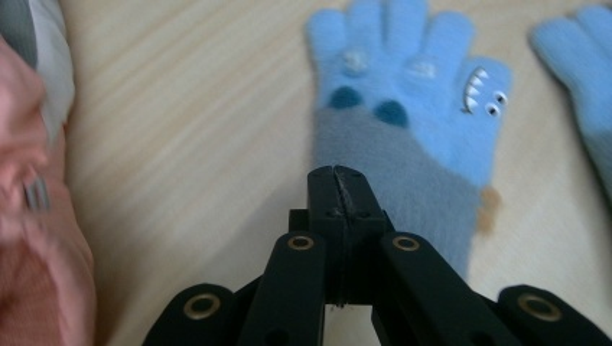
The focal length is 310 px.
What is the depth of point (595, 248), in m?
0.11
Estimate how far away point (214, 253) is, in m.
0.12
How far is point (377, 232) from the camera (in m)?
0.08
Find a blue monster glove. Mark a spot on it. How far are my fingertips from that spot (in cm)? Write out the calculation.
Where the fingertips would meet: pixel (334, 191), depth ≈ 11.2 cm
Blue monster glove: pixel (403, 114), depth ≈ 11.3 cm
Forward = object depth − fingertip depth = 11.3 − 11.2 = 0.1 cm
Right of the fingertips ≈ 2.5 cm
Down from the fingertips ≈ -2.8 cm
Straight-line distance = √(forward² + right² + down²) = √(0.1² + 2.5² + (-2.8)²) = 3.8 cm
